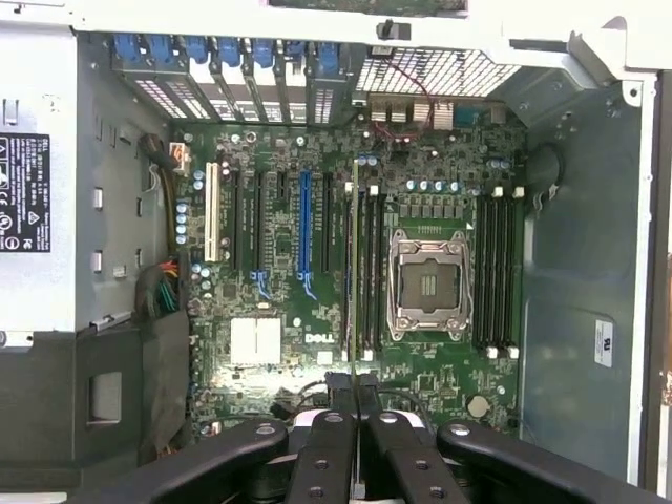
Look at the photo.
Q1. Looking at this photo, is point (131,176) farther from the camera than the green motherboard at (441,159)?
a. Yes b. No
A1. b. No

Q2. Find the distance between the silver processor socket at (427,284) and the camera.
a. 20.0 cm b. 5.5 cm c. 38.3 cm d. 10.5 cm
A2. c. 38.3 cm

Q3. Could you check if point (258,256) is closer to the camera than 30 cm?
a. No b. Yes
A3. a. No

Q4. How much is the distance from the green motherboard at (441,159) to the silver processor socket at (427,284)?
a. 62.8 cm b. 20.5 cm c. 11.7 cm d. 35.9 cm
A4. c. 11.7 cm

